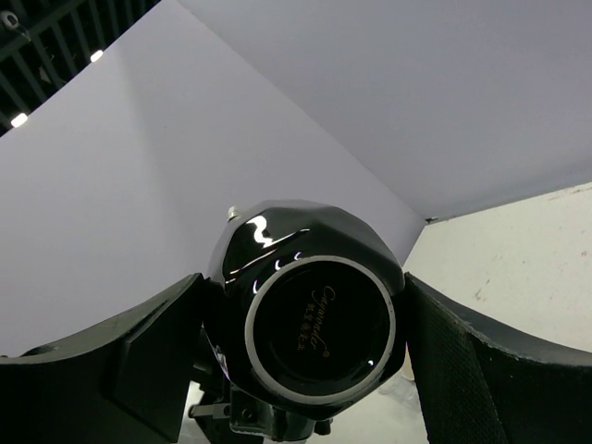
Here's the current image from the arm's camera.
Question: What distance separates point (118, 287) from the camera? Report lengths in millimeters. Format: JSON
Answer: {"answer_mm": 762}

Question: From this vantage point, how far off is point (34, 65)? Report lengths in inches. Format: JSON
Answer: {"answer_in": 81.9}

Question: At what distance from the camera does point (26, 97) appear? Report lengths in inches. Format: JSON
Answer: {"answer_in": 87.3}

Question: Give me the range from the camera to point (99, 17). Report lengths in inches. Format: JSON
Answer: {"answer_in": 89.3}

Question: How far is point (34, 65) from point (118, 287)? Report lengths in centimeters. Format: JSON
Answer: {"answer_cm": 205.7}

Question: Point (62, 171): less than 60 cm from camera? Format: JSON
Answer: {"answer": false}

